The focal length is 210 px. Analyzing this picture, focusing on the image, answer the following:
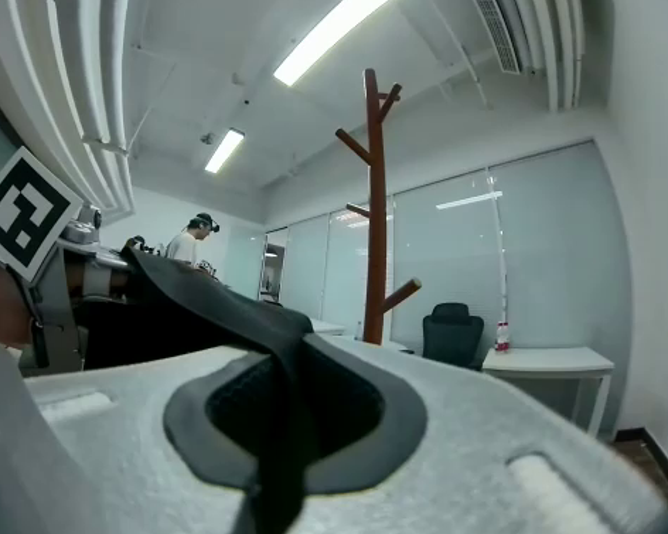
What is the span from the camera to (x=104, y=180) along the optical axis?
1.596 meters

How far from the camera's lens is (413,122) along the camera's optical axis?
235.2 centimetres

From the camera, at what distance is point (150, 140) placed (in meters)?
2.504

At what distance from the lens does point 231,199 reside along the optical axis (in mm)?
4068

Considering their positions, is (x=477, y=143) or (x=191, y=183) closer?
(x=477, y=143)

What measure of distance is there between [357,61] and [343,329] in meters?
3.057

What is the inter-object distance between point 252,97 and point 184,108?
1.077 metres

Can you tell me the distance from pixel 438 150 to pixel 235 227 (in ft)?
12.846

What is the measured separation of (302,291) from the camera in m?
3.431

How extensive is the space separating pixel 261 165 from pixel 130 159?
2.575 metres

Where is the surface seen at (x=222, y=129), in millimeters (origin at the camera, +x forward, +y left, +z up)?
(2537, 1660, 2073)

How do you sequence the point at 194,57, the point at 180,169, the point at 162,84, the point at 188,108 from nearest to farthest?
the point at 194,57 < the point at 162,84 < the point at 188,108 < the point at 180,169

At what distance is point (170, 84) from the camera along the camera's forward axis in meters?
1.568

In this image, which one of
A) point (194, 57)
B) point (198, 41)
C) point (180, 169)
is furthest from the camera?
point (180, 169)

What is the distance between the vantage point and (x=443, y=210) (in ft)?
6.916

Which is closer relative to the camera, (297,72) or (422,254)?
(297,72)

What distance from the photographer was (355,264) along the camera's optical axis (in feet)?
9.164

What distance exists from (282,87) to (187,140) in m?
2.058

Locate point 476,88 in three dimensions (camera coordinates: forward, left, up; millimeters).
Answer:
(1778, -1763, 1945)

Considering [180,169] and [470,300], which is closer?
[470,300]

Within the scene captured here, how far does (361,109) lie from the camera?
231.8cm

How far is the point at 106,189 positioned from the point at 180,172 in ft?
5.502

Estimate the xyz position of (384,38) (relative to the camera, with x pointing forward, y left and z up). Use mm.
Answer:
(1366, -593, 2126)
